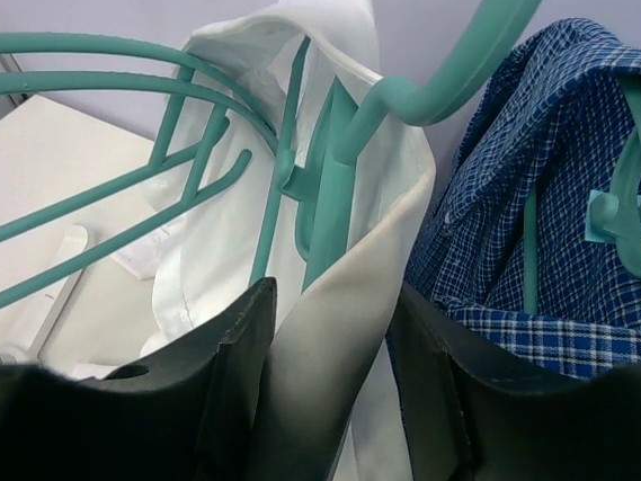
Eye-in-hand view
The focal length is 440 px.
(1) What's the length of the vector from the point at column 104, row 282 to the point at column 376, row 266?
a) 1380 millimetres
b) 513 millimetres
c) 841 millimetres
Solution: b
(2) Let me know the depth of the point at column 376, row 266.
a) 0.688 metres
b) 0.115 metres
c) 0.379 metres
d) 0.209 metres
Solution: b
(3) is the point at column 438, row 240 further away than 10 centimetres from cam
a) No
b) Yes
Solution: b
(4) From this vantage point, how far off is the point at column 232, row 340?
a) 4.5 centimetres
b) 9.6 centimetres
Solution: b
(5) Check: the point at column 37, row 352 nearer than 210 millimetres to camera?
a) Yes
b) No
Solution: b
